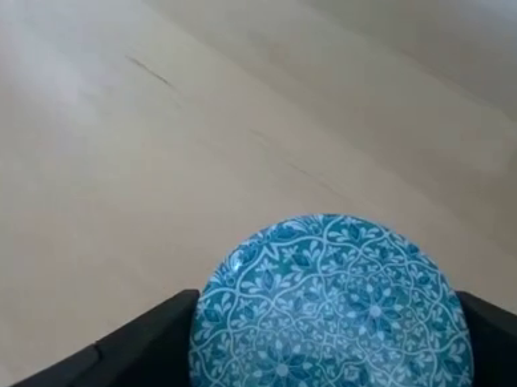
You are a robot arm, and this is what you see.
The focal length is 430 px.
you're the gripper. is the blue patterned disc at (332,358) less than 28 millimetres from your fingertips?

yes

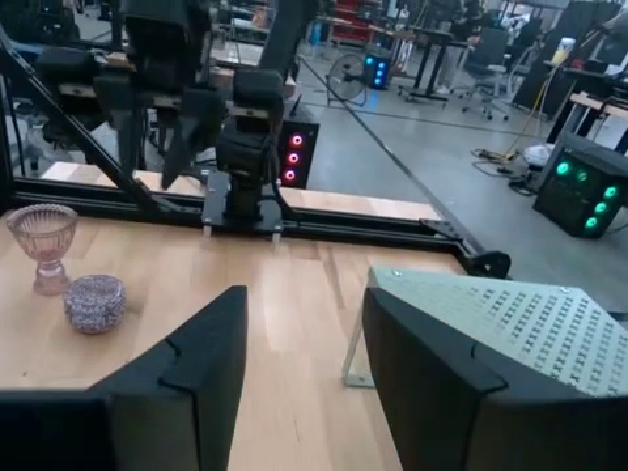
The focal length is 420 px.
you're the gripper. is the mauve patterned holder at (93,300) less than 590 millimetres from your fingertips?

yes

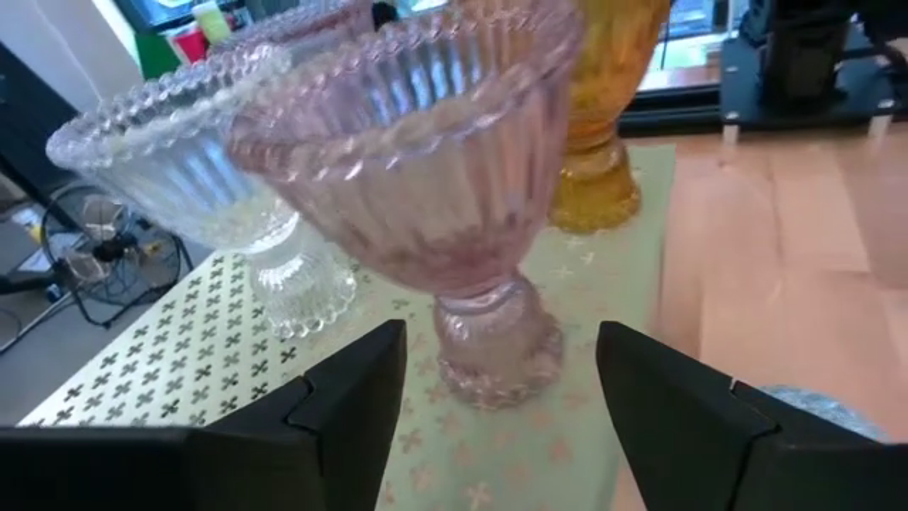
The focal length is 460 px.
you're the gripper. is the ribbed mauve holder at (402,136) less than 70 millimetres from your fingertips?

yes

